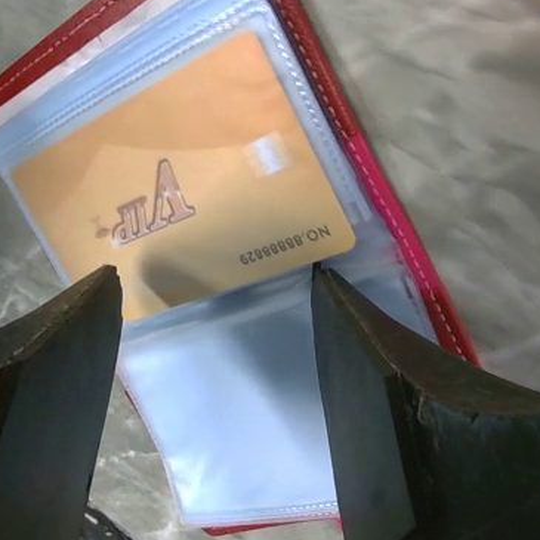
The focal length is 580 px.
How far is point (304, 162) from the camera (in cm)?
13.1
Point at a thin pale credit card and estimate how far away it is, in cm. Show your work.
Position in the image: (197, 190)
Opposite edges: (130, 99), (226, 291)
Apparent size = sqrt((226 - 130)^2 + (291 - 99)^2) = 215 px
Physical size: about 5.4 cm
Depth = focal length * physical size / apparent size = 580 * 5.4 / 215 = 14.6 cm
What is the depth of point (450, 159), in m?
0.13
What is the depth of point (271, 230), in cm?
14.0
